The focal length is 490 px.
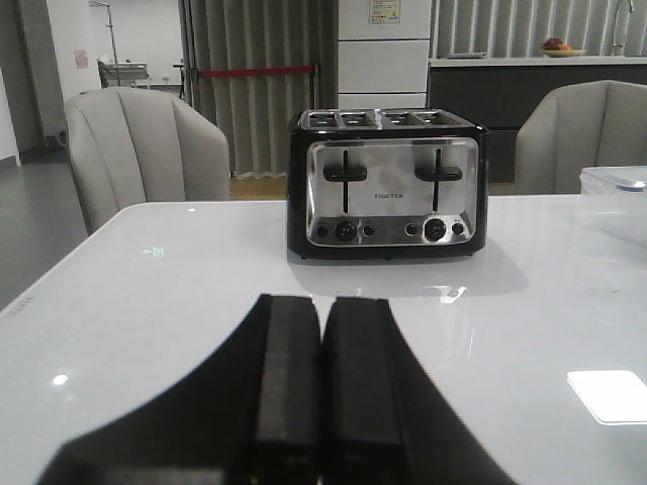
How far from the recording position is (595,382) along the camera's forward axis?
41.4 cm

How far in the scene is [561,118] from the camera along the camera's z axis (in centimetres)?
165.7

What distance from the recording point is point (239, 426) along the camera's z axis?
68 mm

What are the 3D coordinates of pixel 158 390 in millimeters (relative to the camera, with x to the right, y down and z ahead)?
(-138, 141, 414)

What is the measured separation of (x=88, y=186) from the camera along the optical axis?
1341 millimetres

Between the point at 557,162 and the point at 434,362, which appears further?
the point at 557,162

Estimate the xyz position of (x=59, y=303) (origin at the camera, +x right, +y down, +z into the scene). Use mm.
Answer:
(-300, 95, 565)

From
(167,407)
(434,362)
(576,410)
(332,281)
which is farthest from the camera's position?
(332,281)

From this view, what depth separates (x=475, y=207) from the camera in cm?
63.3

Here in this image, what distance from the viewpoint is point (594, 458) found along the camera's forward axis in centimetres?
33.8

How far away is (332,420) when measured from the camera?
2.89 inches

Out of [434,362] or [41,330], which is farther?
[41,330]

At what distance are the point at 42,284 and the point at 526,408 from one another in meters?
0.556

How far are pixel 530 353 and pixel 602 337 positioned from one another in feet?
0.265

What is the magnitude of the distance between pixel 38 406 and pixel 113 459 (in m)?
0.413

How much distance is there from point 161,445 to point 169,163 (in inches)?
63.52

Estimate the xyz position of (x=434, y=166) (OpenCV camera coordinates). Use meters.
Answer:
(0.137, -0.067, 0.617)

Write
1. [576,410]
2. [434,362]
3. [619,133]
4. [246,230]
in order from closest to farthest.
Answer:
[576,410], [434,362], [246,230], [619,133]

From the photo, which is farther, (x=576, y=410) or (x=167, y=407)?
(x=576, y=410)

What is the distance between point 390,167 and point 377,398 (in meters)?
0.553

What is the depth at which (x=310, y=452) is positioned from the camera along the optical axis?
7.1 centimetres

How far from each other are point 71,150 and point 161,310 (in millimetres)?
978

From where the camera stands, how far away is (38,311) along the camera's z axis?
21.56 inches
